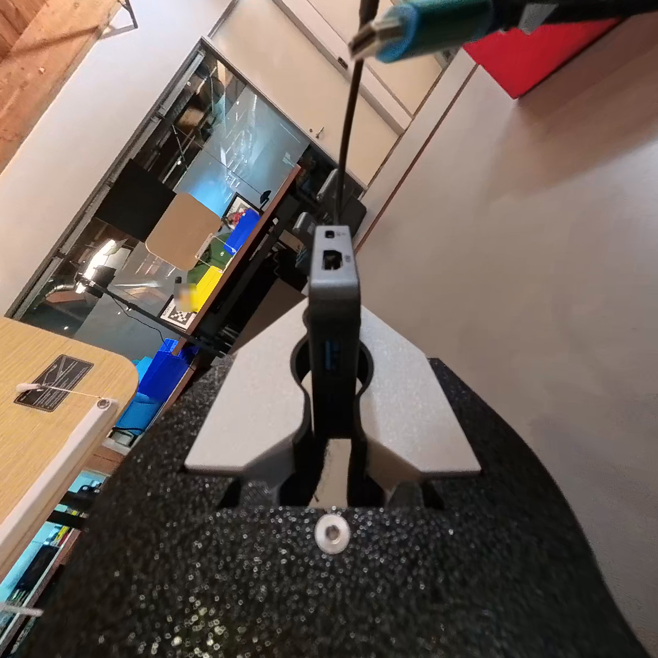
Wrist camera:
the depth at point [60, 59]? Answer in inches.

109.8

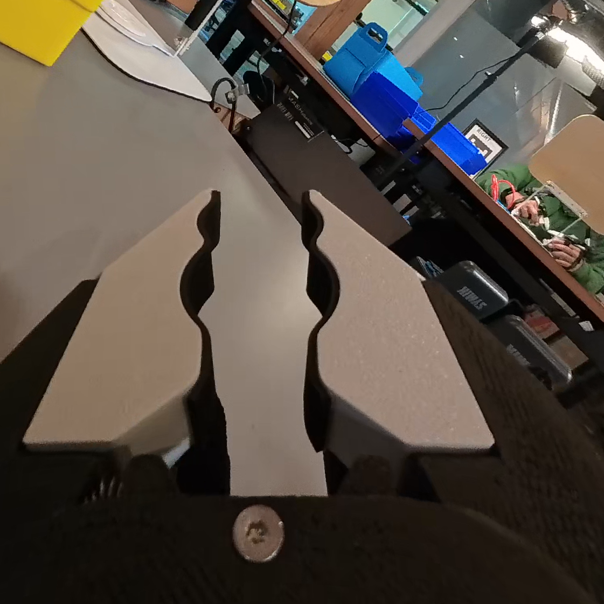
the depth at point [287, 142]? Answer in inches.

21.7

